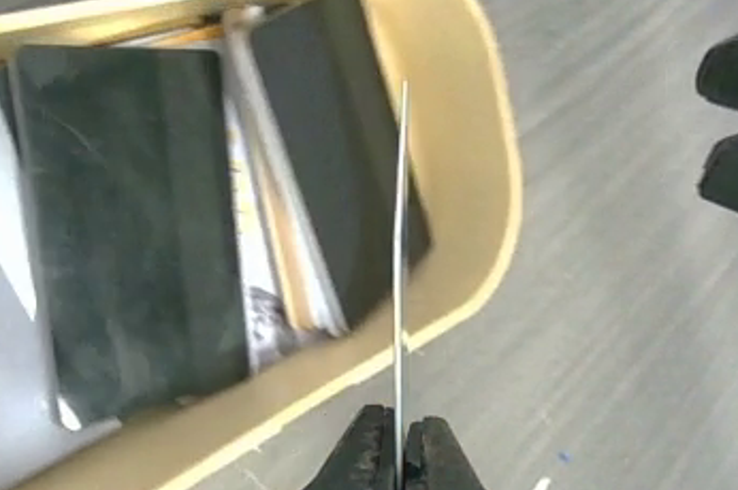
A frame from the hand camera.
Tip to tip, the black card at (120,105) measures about 8.3 cm.
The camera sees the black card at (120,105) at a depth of 20.9 cm.
